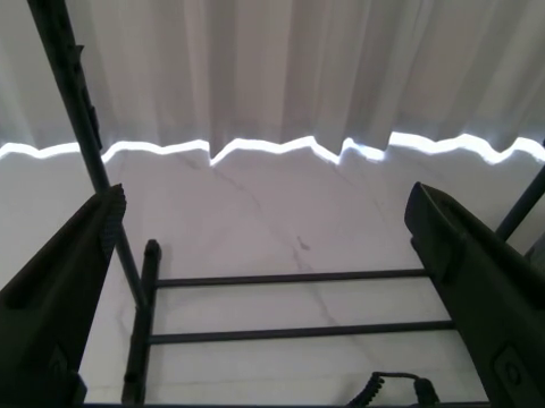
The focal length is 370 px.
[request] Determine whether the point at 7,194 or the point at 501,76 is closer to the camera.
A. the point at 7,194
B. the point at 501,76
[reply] A
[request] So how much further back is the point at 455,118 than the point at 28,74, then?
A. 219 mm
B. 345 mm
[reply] B
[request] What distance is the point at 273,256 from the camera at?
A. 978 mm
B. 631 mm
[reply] A
